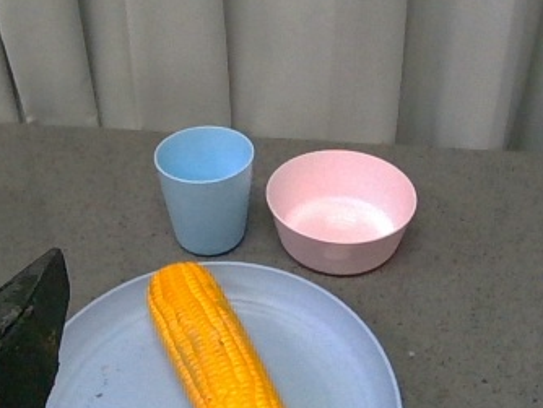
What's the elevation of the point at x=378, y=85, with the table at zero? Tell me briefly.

Relative to the table, the height of the point at x=378, y=85 is 2.5 inches.

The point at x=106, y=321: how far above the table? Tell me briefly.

Relative to the table, the height of the point at x=106, y=321 is 0.9 inches.

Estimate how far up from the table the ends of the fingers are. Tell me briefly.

The fingertips are 11.5 inches off the table.

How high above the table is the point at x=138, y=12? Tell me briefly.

The point at x=138, y=12 is 5.5 inches above the table.

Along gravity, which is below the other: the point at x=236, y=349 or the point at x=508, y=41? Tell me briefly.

The one that's lower is the point at x=236, y=349.

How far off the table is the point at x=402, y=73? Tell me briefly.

Measured up from the table, the point at x=402, y=73 is at 2.6 inches.

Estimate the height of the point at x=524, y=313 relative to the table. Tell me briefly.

The point at x=524, y=313 is 0.0 inches above the table.

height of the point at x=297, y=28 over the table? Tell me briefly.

Measured up from the table, the point at x=297, y=28 is at 4.8 inches.

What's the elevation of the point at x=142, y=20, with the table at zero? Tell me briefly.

Measured up from the table, the point at x=142, y=20 is at 5.2 inches.

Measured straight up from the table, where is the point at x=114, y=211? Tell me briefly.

Relative to the table, the height of the point at x=114, y=211 is 0.0 inches.

